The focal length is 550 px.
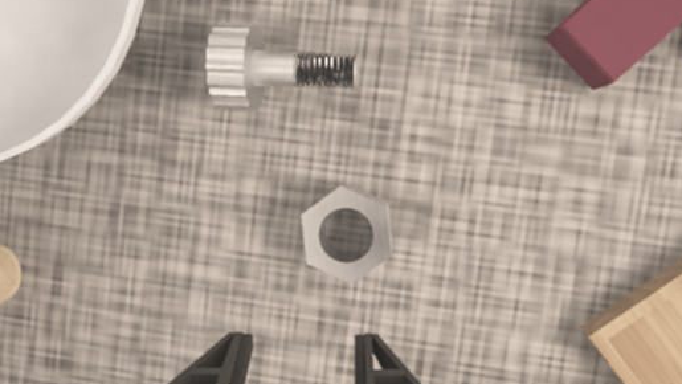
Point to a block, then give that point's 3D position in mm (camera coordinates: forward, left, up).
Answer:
(641, 8), at (217, -121, 74)

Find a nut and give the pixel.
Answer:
(329, 253)

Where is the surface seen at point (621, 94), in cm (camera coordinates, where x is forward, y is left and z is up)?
(24.6, -12.8, 4.4)

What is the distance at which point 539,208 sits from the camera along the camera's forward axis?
0.833ft

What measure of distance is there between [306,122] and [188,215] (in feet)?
0.246

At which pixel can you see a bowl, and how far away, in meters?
[25,43], 0.274 meters

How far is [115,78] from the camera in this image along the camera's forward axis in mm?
274

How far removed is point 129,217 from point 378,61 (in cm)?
14.6

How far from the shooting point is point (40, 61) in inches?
10.77

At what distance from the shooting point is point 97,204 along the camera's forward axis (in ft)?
0.920

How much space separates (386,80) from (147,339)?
0.177 metres

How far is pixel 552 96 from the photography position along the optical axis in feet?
0.818

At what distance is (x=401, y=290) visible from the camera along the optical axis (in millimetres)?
265

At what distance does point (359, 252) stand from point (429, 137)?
0.213 feet

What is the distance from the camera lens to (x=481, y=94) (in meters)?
0.253

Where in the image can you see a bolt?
(257, 68)

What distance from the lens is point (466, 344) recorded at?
0.263 m

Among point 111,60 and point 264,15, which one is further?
point 264,15

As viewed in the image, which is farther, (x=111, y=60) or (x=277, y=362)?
(x=277, y=362)

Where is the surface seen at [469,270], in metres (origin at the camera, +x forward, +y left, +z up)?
(0.260, -0.061, -0.038)
